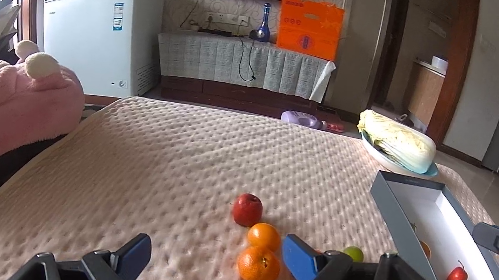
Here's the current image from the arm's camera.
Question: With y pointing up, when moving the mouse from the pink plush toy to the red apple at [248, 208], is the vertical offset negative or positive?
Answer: negative

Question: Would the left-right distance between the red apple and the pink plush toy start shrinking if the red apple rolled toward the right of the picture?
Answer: no

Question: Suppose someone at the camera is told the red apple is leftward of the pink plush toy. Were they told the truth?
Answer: no

